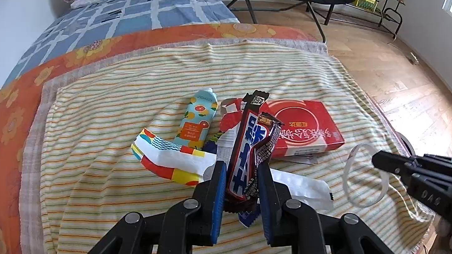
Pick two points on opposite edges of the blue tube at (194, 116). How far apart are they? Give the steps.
Actual size: about 3.6 cm
Opposite edges: (184, 112), (211, 123)
Apparent size = sqrt((211 - 184)^2 + (123 - 112)^2) = 29 px
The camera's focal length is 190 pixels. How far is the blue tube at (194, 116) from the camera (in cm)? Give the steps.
Distance from the camera = focal length * actual size / apparent size = 190 * 3.6 / 29 = 23.6 cm
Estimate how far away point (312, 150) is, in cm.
20.5
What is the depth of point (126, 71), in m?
0.273
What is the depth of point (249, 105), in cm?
13.9
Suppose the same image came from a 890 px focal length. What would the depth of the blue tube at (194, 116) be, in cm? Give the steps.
Distance from the camera = focal length * actual size / apparent size = 890 * 3.6 / 29 = 110.5 cm
